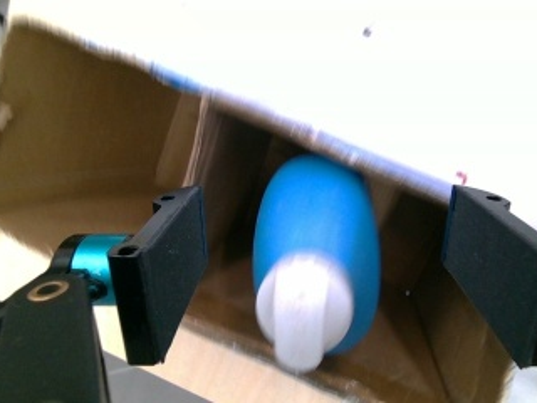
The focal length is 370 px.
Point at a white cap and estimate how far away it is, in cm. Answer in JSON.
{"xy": [304, 296], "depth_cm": 11.4}
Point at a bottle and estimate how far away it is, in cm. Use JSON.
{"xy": [316, 247], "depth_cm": 13.1}
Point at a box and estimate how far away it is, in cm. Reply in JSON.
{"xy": [101, 138], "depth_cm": 24.5}
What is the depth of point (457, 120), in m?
0.283
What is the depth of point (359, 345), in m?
0.202
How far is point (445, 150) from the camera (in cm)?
28.8
